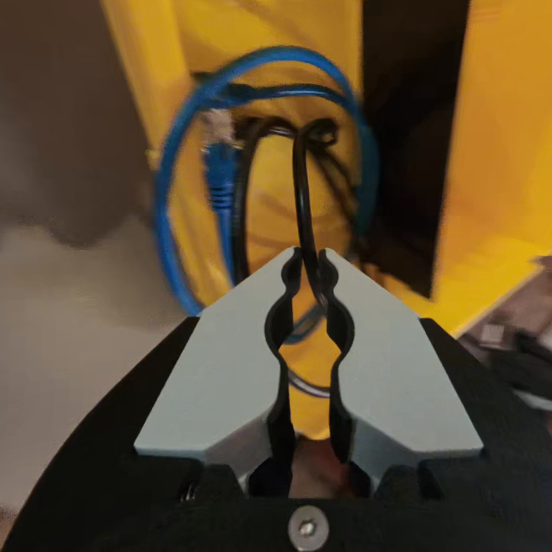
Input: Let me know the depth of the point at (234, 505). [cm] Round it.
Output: about 5 cm
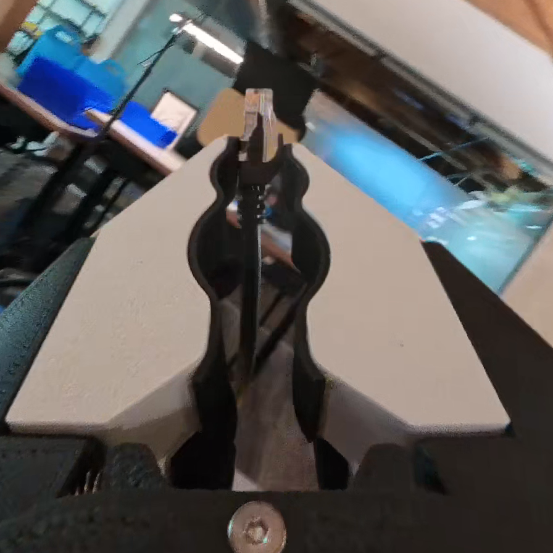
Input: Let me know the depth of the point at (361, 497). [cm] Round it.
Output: about 6 cm
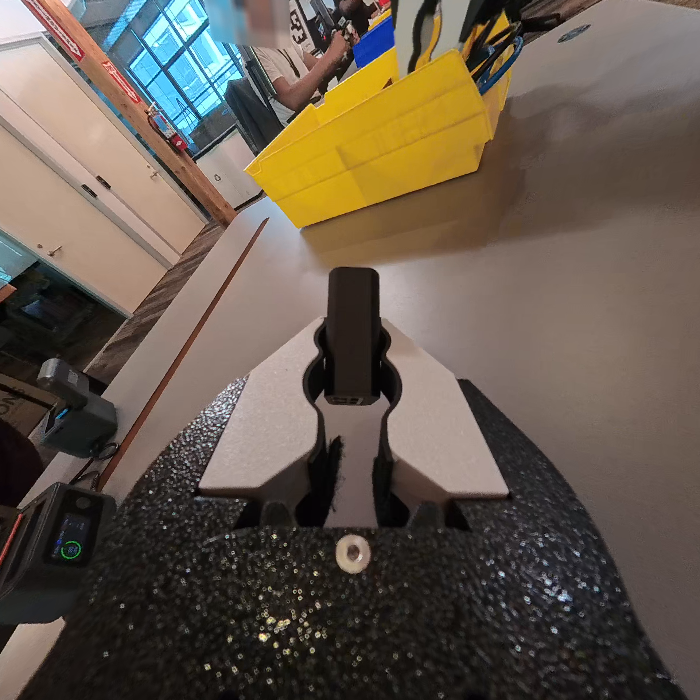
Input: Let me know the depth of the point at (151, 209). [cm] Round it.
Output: about 406 cm
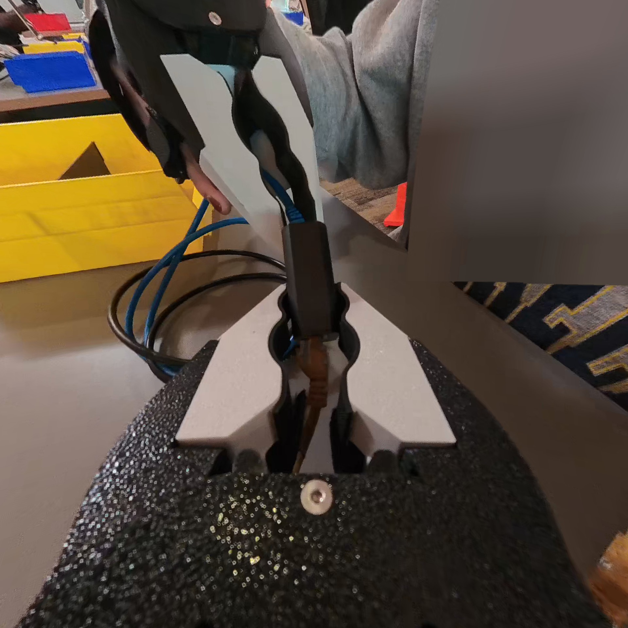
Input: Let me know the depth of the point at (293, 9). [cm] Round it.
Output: about 326 cm
